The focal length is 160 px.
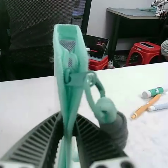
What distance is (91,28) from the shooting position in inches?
99.28

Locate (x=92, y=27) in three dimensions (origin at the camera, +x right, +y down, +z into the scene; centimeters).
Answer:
(13.4, -89.6, 252.3)

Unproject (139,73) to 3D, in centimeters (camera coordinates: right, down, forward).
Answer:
(19.1, -3.7, 55.9)

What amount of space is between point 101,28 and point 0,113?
2488mm

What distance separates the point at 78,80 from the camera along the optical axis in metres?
0.10

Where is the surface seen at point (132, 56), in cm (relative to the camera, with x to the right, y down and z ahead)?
(77.9, -44.1, 262.8)

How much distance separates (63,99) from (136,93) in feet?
1.24

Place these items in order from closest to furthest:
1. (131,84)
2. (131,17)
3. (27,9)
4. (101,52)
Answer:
(131,84) < (27,9) < (101,52) < (131,17)

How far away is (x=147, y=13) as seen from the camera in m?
2.34

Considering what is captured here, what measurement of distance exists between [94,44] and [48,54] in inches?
27.60

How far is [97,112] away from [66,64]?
0.04 metres

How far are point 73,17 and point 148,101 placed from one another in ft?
2.23

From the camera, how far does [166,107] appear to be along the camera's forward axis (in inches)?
16.03

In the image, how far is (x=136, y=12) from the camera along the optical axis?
2388mm

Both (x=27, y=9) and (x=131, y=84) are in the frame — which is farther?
(x=27, y=9)

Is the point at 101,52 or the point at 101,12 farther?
the point at 101,12

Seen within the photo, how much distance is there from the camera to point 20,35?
2.813 feet

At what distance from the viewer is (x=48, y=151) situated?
3.37 inches

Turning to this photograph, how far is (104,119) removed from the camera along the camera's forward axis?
9.9 cm

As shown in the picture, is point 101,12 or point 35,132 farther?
point 101,12

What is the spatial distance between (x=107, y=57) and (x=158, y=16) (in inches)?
50.20

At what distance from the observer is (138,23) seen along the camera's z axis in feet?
8.70

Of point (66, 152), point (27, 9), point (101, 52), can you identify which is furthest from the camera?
point (101, 52)
